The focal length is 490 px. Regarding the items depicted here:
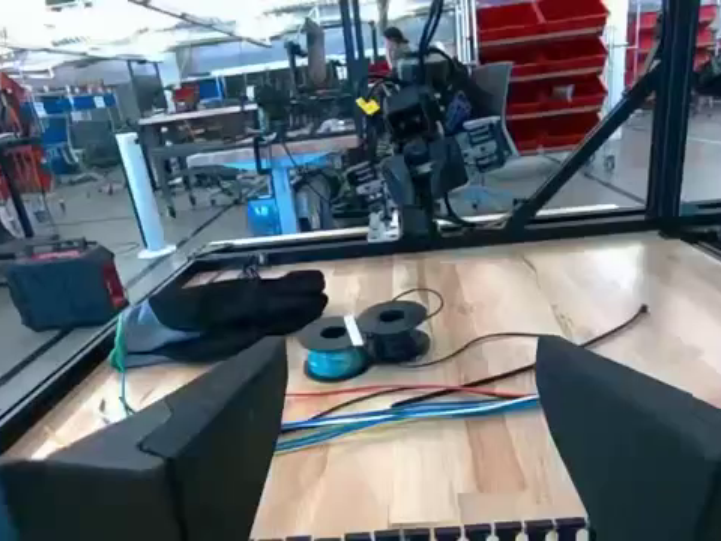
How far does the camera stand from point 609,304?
1.717 feet

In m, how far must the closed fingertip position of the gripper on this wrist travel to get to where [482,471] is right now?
0.259

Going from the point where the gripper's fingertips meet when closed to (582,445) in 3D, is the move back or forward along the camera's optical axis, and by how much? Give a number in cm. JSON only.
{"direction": "back", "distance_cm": 2.2}

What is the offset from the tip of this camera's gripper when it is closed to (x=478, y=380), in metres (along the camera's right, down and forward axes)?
(0.091, 0.077, 0.315)

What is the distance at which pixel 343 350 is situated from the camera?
444mm

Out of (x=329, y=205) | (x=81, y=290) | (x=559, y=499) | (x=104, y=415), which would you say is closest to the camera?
(x=559, y=499)

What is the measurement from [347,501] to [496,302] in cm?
31.7

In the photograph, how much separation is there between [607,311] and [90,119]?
417.9 centimetres

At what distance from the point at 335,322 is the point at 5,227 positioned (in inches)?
151.81

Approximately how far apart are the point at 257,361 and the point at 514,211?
0.708 m

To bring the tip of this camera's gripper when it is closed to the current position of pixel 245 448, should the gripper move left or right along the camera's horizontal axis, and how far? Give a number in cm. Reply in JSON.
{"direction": "left", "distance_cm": 3.1}

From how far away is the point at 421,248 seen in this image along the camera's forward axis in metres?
0.767

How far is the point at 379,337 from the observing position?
457mm

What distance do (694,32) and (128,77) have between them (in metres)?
3.901

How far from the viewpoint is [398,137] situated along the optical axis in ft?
1.874

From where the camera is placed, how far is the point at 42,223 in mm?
3625

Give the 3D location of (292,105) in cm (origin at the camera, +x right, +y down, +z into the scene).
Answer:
(-34.2, -82.8, 246.3)

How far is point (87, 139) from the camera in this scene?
3820 millimetres

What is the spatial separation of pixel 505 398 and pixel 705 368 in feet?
0.559

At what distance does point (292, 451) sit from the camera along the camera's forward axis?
0.372 meters

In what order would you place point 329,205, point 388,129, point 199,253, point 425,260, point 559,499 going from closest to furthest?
1. point 559,499
2. point 388,129
3. point 425,260
4. point 199,253
5. point 329,205

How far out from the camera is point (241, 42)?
354.0 centimetres

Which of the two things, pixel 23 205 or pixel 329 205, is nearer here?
pixel 329 205

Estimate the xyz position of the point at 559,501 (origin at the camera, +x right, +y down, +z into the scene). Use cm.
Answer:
(12.4, 14.4, 29.7)

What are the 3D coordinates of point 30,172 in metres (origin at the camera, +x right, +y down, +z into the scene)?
(-2.372, -0.708, 3.535)

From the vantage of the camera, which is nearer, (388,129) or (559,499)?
(559,499)
